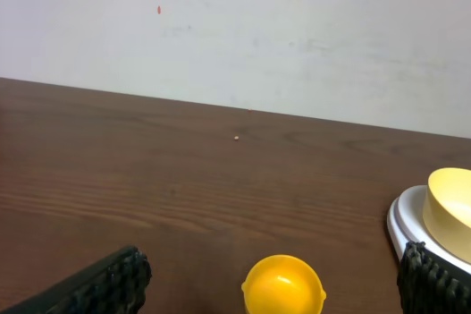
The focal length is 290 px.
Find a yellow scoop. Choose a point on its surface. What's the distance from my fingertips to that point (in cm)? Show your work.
Where the fingertips would meet: at (274, 264), depth ≈ 9.5 cm
Yellow scoop: at (285, 294), depth ≈ 25.6 cm
Forward = object depth - fingertip depth = 25.6 - 9.5 = 16.1 cm
Right of the fingertips ≈ 0.8 cm
Down from the fingertips ≈ 8.4 cm
Distance = sqrt(forward^2 + right^2 + down^2) = sqrt(16.1^2 + 0.8^2 + 8.4^2) = 18.2 cm
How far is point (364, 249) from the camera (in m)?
0.33
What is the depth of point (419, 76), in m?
0.58
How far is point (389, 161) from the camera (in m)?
0.51
